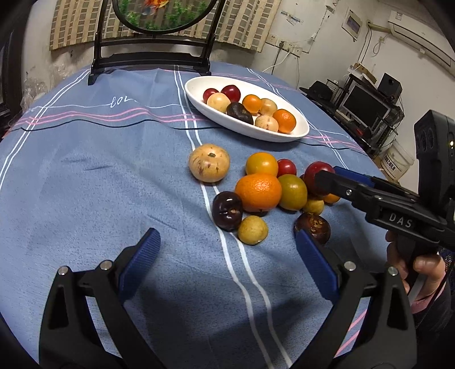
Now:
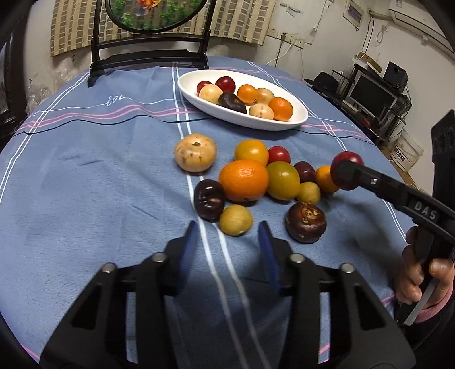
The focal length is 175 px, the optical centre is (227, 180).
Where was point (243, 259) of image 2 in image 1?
[261, 266]
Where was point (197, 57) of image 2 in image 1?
[199, 61]
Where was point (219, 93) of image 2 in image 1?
[227, 102]
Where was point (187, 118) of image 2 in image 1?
[195, 125]
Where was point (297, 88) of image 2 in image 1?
[296, 98]
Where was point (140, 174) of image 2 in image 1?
[155, 182]
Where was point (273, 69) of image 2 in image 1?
[271, 77]
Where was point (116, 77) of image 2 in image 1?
[117, 76]
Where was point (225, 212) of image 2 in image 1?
[243, 222]
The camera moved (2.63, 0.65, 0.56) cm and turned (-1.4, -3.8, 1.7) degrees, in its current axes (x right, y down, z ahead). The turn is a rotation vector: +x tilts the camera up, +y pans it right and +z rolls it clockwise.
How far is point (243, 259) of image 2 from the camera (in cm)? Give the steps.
In image 1: (261, 266)
Lens distortion: too large to triangulate
Estimated depth: about 12.4 cm
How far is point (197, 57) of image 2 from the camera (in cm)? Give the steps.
In image 1: (199, 61)
Lens distortion: too large to triangulate
Estimated depth: about 43.7 cm
